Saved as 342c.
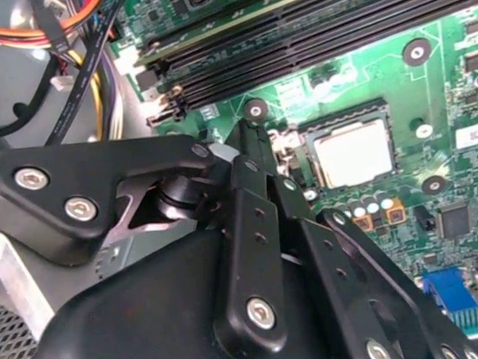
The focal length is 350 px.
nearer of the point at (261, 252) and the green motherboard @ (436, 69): the point at (261, 252)
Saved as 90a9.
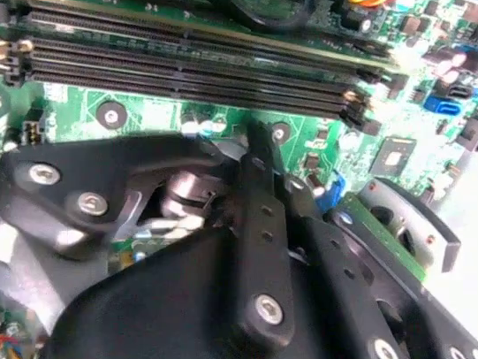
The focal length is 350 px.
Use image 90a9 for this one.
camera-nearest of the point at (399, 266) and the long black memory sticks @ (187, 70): the point at (399, 266)
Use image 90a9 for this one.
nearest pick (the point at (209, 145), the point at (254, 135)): the point at (209, 145)
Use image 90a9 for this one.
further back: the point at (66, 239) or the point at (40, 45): the point at (40, 45)
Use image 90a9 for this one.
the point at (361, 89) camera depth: 15.8 cm
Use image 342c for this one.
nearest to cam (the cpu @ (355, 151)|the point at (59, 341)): the point at (59, 341)
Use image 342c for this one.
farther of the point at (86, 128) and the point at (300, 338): the point at (86, 128)
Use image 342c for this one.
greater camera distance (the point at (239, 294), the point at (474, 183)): the point at (474, 183)
